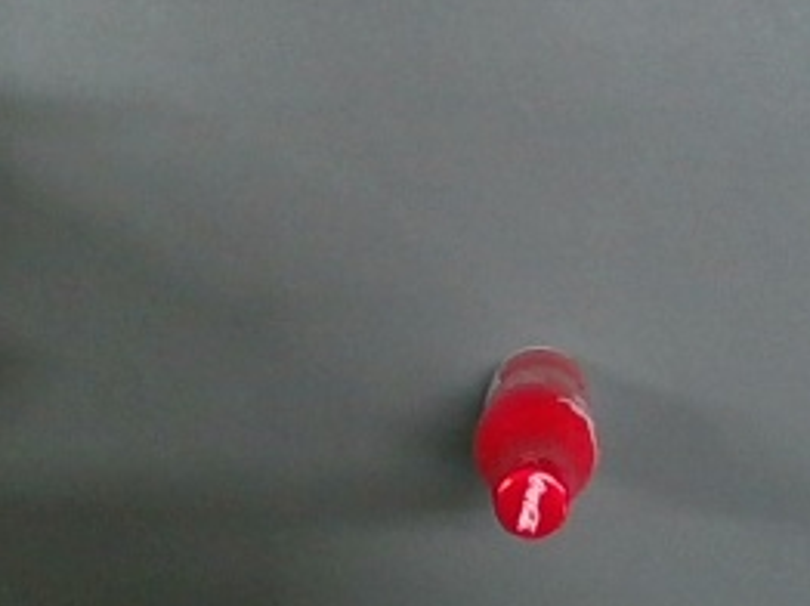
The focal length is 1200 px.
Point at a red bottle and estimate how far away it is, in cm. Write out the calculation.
Location: (533, 440)
Edges: (474, 443), (598, 443)
Apparent span = 598 - 474 = 124 px
Actual span ≈ 5.0 cm
Depth = focal length * actual span / apparent span = 1200 * 5.0 / 124 = 48.4 cm
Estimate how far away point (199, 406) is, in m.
0.619
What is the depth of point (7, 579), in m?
0.632
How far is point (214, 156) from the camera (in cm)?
60.6
